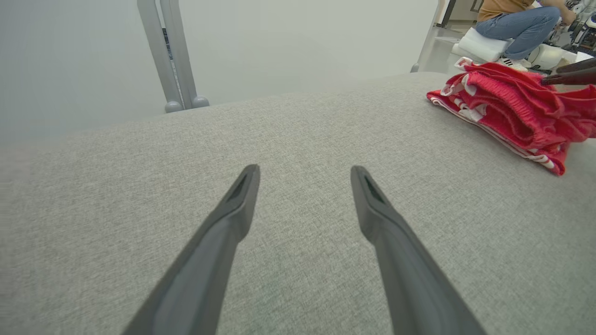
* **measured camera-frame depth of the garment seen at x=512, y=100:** 243 millimeters
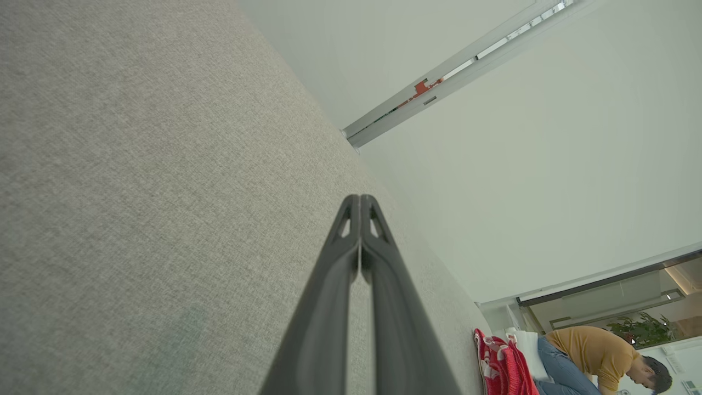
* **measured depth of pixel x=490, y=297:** 1161 millimeters
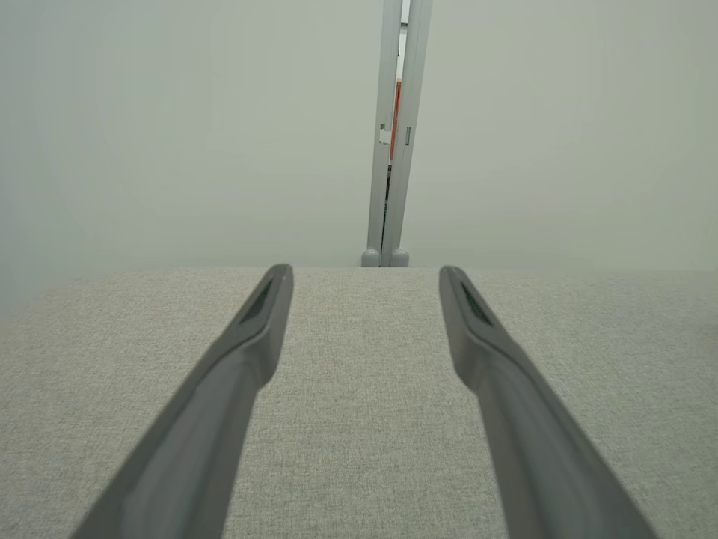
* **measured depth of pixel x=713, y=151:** 799 millimeters
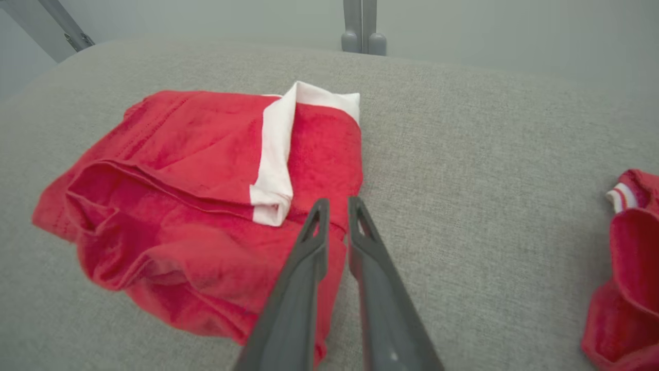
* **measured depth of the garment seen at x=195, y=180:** 139 millimeters
